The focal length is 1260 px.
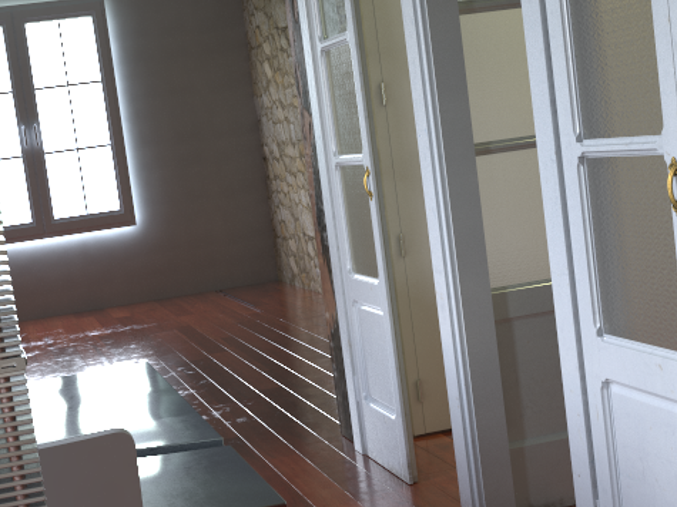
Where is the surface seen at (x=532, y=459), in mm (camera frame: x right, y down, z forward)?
(607, 649, 4020)

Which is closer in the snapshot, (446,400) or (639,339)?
(639,339)

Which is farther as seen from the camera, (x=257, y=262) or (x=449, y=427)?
(x=257, y=262)

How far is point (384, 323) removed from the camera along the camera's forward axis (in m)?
4.55

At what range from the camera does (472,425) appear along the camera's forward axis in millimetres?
3860

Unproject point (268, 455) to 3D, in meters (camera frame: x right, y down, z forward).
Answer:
(-0.29, 0.83, 5.16)

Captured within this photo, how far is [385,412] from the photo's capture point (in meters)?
4.67

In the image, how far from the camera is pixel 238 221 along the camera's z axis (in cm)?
1127

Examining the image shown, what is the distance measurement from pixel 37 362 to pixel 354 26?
187 inches

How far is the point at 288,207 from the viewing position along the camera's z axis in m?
10.7

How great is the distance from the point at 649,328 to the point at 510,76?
137 centimetres

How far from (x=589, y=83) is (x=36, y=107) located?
330 inches

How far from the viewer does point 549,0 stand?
2950 millimetres

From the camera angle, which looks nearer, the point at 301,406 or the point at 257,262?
the point at 301,406

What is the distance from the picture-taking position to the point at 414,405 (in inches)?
202

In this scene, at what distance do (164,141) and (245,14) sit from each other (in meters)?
1.32

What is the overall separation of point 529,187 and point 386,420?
113 centimetres

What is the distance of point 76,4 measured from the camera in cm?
1062

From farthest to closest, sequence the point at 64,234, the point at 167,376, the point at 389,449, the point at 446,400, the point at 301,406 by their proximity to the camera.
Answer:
the point at 64,234
the point at 167,376
the point at 301,406
the point at 446,400
the point at 389,449

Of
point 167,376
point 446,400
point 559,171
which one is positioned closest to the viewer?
point 559,171

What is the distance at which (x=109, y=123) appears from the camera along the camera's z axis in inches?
424

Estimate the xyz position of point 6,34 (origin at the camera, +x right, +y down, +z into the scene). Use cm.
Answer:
(-280, -184, 1049)

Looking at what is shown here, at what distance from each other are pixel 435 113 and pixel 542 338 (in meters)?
0.81
